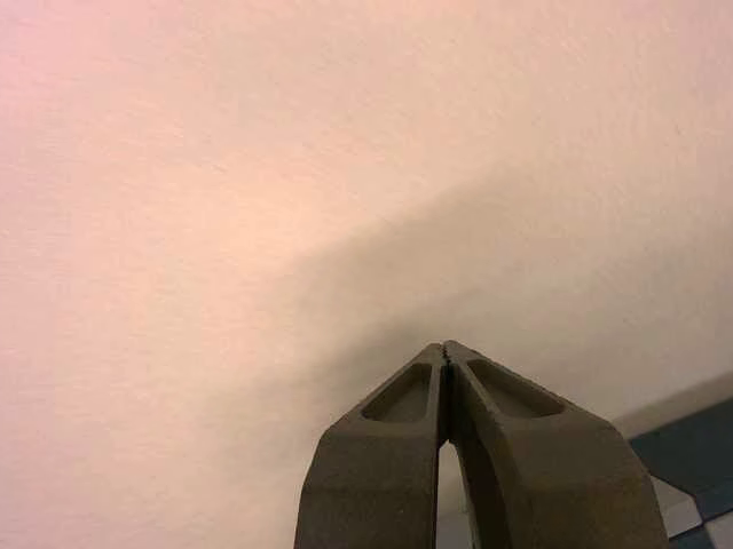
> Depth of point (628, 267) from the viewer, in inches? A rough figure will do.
10 in
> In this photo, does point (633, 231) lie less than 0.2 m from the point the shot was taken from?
nope
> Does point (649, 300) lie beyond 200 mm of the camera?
yep
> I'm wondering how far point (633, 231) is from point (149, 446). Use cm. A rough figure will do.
27 cm
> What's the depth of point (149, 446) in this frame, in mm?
250 mm
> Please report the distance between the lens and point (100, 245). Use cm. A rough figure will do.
26 cm
